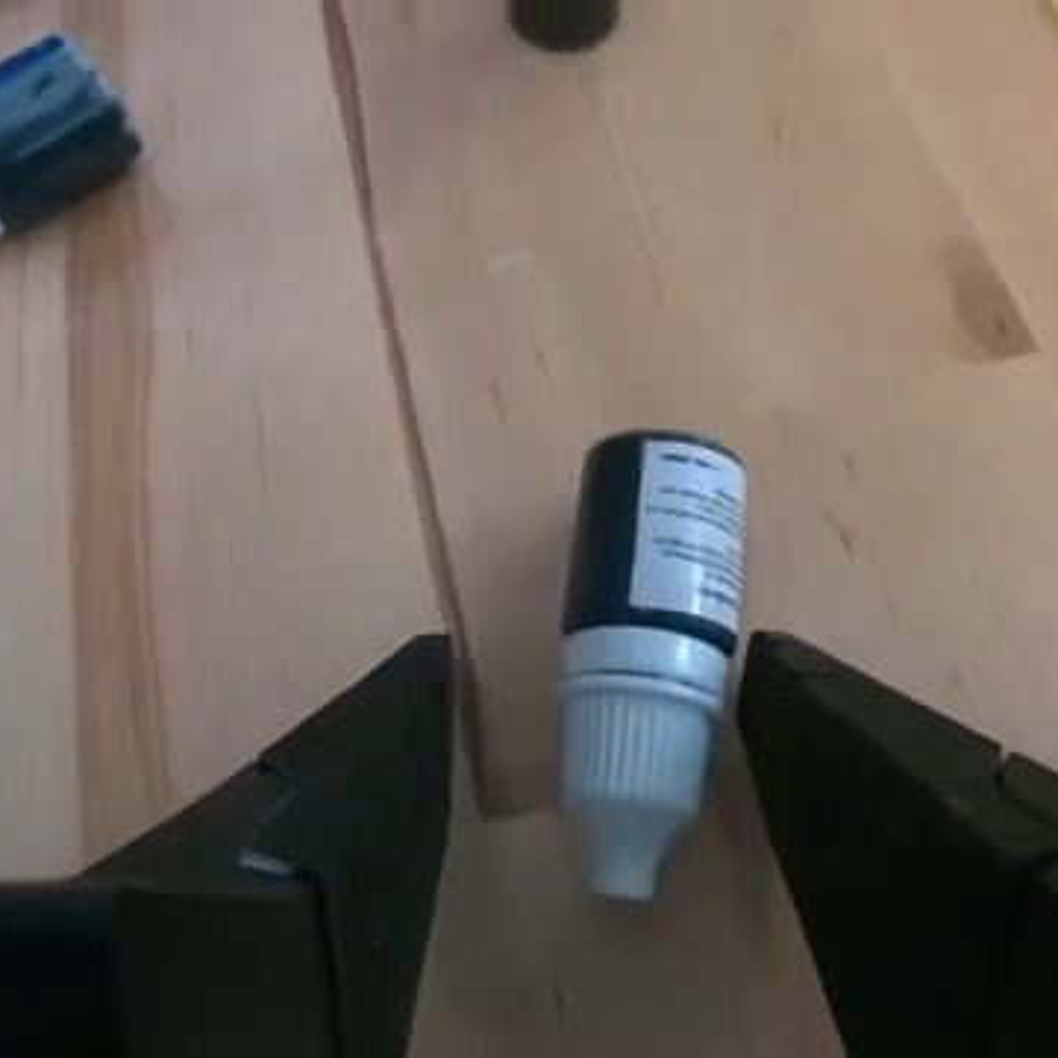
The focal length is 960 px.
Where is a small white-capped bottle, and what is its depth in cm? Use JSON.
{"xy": [656, 568], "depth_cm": 9.8}
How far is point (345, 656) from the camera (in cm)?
11.3
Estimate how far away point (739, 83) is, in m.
0.151
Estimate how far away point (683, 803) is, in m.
0.094
